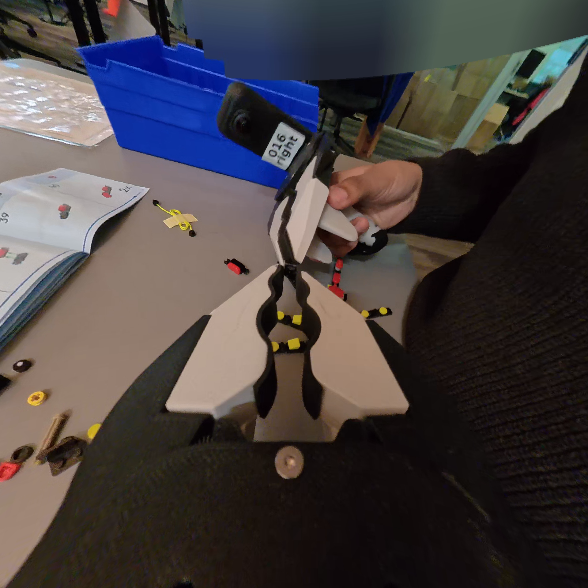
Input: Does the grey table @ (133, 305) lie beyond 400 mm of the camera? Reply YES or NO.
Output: NO
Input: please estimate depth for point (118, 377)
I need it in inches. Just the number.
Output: 6.8
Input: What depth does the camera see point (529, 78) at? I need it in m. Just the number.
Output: 3.433
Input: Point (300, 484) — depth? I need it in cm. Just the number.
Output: 4.7
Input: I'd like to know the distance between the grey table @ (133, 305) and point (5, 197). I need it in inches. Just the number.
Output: 6.5
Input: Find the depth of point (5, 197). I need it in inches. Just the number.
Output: 8.9
